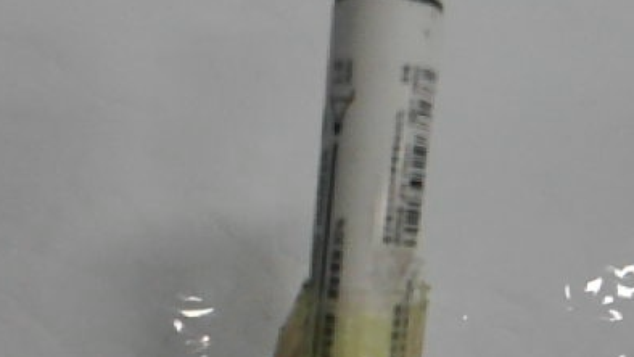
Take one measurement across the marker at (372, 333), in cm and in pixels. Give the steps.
Physical size: about 1.9 cm
Endpoints: (283, 323), (424, 339)
Size in pixels = sqrt((424 - 283)^2 + (339 - 323)^2) = 142 px
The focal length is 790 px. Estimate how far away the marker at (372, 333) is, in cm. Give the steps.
Depth = focal length * physical size / size in pixels = 790 * 1.9 / 142 = 10.6 cm
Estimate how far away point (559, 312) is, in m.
0.185
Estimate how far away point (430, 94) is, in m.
0.100
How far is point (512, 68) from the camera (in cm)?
17.7
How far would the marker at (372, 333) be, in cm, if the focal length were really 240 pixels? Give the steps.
Depth = focal length * physical size / size in pixels = 240 * 1.9 / 142 = 3.2 cm
